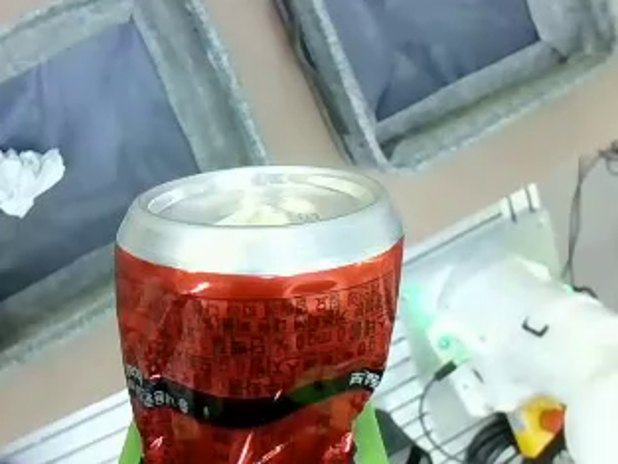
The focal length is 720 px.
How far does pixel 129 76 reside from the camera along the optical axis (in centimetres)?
54.3

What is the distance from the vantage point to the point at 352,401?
0.398 ft

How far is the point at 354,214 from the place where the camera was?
0.116 metres

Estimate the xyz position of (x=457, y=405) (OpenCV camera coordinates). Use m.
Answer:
(0.199, 0.226, 0.912)

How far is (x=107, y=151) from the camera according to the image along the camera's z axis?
1.805 feet

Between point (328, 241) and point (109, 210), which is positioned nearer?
point (328, 241)

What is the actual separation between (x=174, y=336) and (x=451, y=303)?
770mm

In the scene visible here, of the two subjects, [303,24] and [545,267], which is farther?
[545,267]

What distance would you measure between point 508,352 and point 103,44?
530mm

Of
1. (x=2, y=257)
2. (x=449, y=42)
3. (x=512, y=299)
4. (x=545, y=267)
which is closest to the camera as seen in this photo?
(x=2, y=257)

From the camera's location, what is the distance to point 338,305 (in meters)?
0.113

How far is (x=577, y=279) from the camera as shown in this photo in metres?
2.080

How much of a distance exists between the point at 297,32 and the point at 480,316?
0.415m

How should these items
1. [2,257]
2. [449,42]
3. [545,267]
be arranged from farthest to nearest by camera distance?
[545,267]
[449,42]
[2,257]

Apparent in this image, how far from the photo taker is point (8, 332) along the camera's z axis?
537 mm

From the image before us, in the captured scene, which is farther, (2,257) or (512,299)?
(512,299)

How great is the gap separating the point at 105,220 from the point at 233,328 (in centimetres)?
47.8

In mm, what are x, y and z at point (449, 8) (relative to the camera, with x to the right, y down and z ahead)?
(133, -204, 632)

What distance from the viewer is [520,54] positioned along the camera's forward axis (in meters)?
0.671

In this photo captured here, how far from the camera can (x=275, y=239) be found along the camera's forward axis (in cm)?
11.0

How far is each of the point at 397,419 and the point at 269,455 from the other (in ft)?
2.661

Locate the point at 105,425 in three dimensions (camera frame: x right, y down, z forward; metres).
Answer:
(-0.225, 0.218, 0.760)

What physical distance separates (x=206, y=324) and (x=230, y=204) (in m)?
0.026
